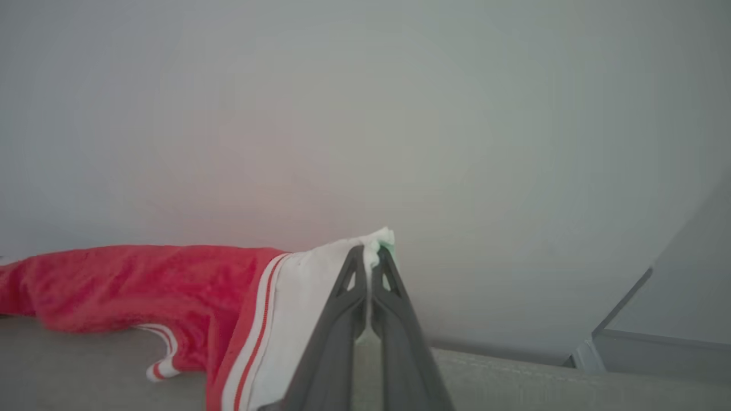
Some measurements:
Find the depth of the surface at x=547, y=25.
(A) 0.368 m (B) 0.077 m (C) 0.168 m (D) 0.805 m
(C)
Report the depth value at the surface at x=121, y=116.
(A) 0.245 m (B) 0.074 m (C) 0.135 m (D) 0.443 m
(A)
Checking: how far is the surface at x=547, y=25 from the surface at x=506, y=294?
(A) 0.091 m (B) 0.153 m (C) 0.258 m
(C)
Distance of the surface at x=506, y=294 from the lens?
(A) 0.161 m (B) 0.312 m (C) 0.083 m
(B)
0.08 m: is the surface at x=501, y=102 farther than that from the camera?
(A) No (B) Yes
(B)
Can you tell how far the surface at x=76, y=235 is from the camera?
(A) 0.550 m (B) 0.351 m (C) 0.224 m
(B)
